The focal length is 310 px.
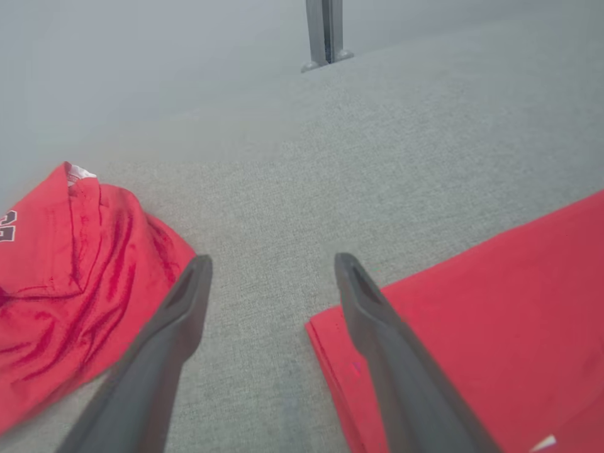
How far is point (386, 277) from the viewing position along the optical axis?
0.206 meters

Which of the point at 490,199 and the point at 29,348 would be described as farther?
the point at 490,199

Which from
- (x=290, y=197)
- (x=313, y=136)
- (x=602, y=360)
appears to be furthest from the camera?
(x=313, y=136)

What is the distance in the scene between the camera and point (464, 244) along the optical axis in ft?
0.699

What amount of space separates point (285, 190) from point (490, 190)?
15.2 centimetres

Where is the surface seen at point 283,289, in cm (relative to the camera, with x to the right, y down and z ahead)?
(-1.3, 4.2, 21.0)

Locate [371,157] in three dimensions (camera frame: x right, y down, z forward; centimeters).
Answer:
(5.8, -5.8, 26.8)

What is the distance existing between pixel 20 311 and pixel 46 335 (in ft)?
0.085

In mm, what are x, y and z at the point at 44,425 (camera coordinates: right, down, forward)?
(-161, 125, 181)

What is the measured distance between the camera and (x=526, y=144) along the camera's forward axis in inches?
10.07

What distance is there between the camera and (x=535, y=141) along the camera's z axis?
0.256 meters

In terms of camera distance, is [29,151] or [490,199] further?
[29,151]

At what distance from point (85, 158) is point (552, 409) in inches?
18.11

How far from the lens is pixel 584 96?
0.923 feet

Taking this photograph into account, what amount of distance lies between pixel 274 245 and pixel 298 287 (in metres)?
0.038

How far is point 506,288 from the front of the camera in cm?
18.8

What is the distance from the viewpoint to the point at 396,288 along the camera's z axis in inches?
7.67

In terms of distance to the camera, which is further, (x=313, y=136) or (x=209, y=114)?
(x=209, y=114)

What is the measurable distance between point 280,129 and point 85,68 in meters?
0.474

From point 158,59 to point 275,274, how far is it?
0.551 meters

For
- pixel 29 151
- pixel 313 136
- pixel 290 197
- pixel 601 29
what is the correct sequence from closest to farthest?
pixel 290 197, pixel 313 136, pixel 601 29, pixel 29 151

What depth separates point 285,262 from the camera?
0.723 feet

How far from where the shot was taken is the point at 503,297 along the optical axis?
185 millimetres
